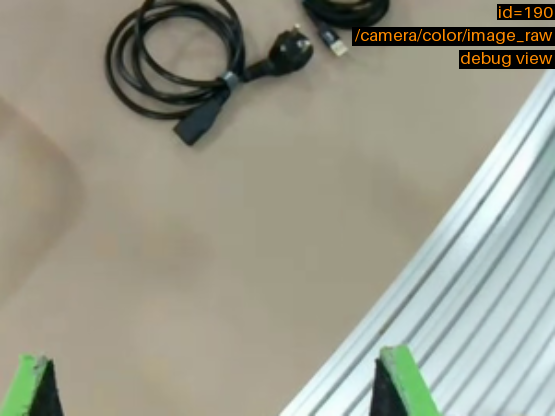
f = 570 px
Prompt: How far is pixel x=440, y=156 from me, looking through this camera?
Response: 525 mm or so.

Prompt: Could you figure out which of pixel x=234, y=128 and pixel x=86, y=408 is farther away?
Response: Pixel x=234, y=128.

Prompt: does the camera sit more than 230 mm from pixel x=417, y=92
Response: Yep

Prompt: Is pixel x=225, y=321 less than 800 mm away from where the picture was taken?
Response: Yep

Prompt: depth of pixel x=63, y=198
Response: That's 484 mm.

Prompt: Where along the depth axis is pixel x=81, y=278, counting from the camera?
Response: Looks like 469 mm.

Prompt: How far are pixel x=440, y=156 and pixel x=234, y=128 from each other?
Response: Straight line: 196 mm.

